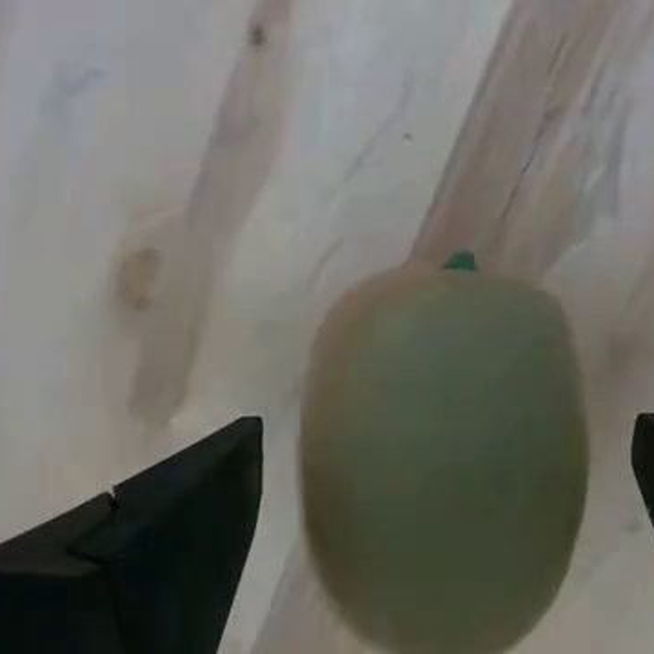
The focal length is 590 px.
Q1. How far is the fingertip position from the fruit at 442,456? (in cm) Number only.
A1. 1.4

